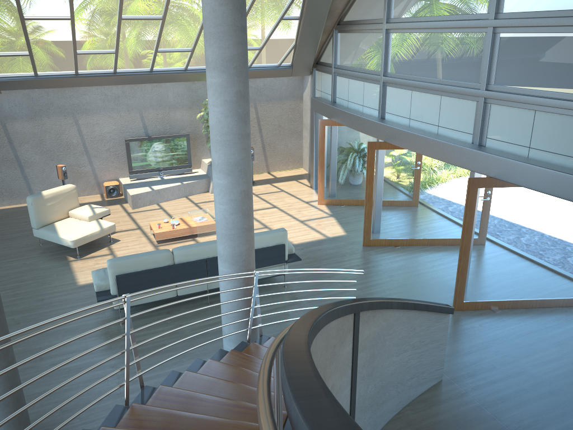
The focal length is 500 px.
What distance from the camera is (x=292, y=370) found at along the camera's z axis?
4.59 feet

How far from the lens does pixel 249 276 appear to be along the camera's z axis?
484 cm

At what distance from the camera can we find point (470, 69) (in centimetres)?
686

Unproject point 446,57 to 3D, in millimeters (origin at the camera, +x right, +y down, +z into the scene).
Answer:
(2343, -2302, 7277)

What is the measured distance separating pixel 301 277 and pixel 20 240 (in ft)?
18.8

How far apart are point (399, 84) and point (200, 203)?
18.0ft

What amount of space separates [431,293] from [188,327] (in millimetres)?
3671

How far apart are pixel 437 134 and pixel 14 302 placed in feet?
22.7

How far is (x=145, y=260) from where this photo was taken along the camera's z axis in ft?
22.2

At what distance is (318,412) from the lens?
1.02m

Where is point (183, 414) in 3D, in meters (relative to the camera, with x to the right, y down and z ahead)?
(-0.65, 1.26, 3.13)

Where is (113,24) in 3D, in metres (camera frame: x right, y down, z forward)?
(-3.07, -3.38, 8.80)

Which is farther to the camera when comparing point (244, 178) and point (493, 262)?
point (493, 262)

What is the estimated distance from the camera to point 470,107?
22.9ft

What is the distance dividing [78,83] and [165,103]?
2.35 m

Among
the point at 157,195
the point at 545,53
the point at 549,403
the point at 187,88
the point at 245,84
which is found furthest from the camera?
the point at 187,88

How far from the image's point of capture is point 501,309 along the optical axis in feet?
23.4

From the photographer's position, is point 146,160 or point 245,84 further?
point 146,160

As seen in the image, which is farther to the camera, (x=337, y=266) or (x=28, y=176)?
(x=28, y=176)

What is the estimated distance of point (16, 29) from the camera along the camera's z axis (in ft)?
27.4

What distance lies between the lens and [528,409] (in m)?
5.26

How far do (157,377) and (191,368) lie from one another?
1886 millimetres

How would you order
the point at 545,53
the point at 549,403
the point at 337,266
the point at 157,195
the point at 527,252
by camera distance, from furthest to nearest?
the point at 157,195 → the point at 337,266 → the point at 527,252 → the point at 545,53 → the point at 549,403
